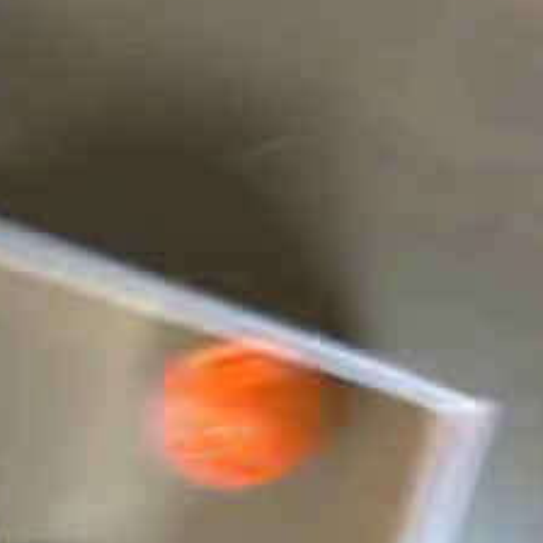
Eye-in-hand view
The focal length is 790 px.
How much is the width of the orange toy seen at [248, 401] (centimetres)? 5.9 centimeters
Distance of the orange toy seen at [248, 401] from the lens (centimetres)? 26.9 centimeters
